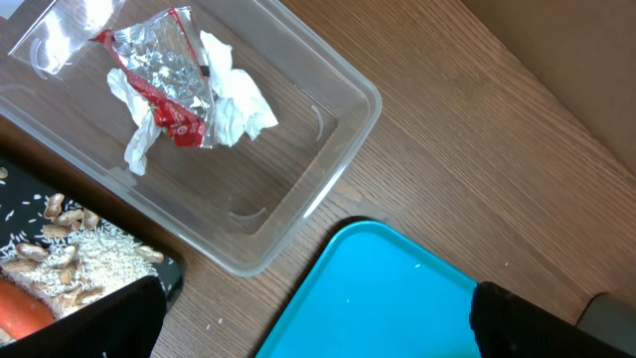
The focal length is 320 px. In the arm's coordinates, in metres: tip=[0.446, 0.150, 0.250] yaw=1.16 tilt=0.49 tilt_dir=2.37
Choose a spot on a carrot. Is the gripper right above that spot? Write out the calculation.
Carrot: at (25, 313)
Spot straight below the gripper: (274, 211)
Gap right in the image ≈ -0.221 m
Gap up in the image ≈ -0.086 m
Image right, in the arm's axes = (cos(yaw), sin(yaw)) = (cos(1.16), sin(1.16)) = (0.399, 0.917)
Image up, in the arm's axes = (-sin(yaw), cos(yaw)) = (-0.917, 0.399)
Move = gap right × image right + gap up × image up = -0.221 × (0.399, 0.917) + (-0.086) × (-0.917, 0.399) = (-0.009, -0.237) m
Target = tip + move = (0.446, 0.150) + (-0.009, -0.237) = (0.437, -0.087) m
Length of the move = √((-0.009)² + (-0.237)²) = 0.237 m
Lined up (within 0.02 m)? 0.237 ≥ 0.02, so no
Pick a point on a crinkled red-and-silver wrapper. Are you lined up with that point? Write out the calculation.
Crinkled red-and-silver wrapper: at (155, 49)
Spot straight below the gripper: (274, 211)
Gap right in the image ≈ -0.104 m
Gap up in the image ≈ 0.143 m
Image right, in the arm's axes = (cos(yaw), sin(yaw)) = (cos(1.16), sin(1.16)) = (0.399, 0.917)
Image up, in the arm's axes = (-sin(yaw), cos(yaw)) = (-0.917, 0.399)
Move = gap right × image right + gap up × image up = -0.104 × (0.399, 0.917) + 0.143 × (-0.917, 0.399) = (-0.173, -0.038) m
Target = tip + move = (0.446, 0.150) + (-0.173, -0.038) = (0.273, 0.112) m
Length of the move = √((-0.173)² + (-0.038)²) = 0.177 m
Lined up (within 0.02 m)? 0.177 ≥ 0.02, so no
